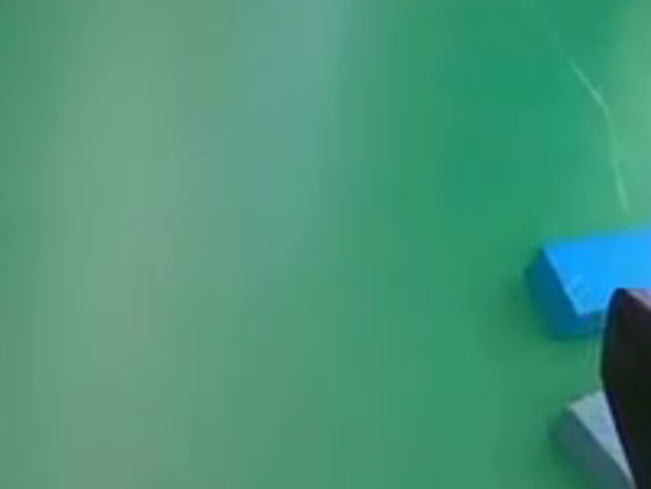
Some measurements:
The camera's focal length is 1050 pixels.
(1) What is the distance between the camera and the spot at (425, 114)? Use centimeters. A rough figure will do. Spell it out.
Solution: Thirty-six centimetres
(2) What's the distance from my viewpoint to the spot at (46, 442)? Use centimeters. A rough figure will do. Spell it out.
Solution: Twenty-seven centimetres
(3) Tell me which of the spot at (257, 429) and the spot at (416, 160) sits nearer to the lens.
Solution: The spot at (257, 429)
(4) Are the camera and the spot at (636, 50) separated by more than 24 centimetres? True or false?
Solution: True
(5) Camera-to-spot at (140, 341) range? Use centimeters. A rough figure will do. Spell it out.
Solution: Twenty-nine centimetres
